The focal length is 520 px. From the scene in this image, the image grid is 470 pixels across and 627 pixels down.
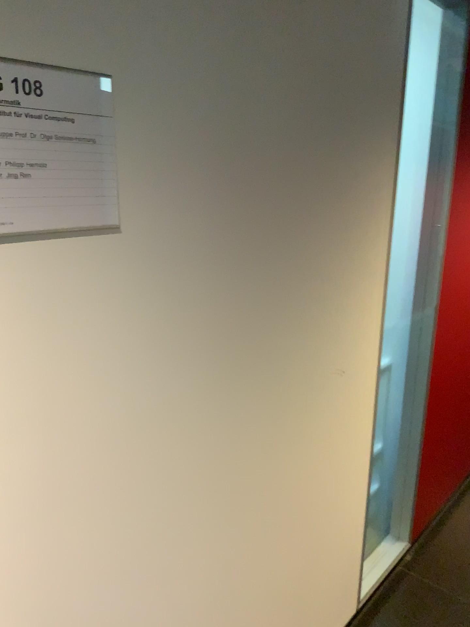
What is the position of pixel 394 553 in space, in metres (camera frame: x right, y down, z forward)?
(0.67, 1.03, 2.17)

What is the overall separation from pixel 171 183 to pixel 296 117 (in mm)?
382

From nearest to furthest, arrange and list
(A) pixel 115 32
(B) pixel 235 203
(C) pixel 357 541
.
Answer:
(A) pixel 115 32 → (B) pixel 235 203 → (C) pixel 357 541

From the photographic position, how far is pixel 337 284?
1.37 m

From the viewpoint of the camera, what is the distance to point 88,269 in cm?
77

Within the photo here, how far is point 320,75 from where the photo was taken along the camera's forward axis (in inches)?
45.2

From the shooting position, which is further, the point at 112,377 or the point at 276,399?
the point at 276,399

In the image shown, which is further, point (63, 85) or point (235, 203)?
point (235, 203)

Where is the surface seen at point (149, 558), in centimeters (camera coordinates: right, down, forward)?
(-16, 48, 99)

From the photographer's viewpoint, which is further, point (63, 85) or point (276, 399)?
point (276, 399)

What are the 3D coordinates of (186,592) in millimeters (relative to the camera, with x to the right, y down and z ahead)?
(-100, 597, 1088)

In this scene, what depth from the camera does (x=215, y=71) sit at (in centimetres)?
89

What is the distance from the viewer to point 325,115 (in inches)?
46.5

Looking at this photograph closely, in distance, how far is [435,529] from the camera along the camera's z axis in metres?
2.42

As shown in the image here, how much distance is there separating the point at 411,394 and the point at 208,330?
135 centimetres

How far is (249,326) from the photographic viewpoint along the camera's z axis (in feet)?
3.61

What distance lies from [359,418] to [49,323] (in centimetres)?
113

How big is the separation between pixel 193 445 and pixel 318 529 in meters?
0.70

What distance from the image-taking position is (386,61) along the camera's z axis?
51.8 inches

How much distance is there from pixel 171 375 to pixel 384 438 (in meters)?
1.43

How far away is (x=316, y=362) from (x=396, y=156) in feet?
2.12

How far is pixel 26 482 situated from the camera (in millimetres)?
757

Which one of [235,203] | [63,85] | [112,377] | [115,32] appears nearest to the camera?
[63,85]
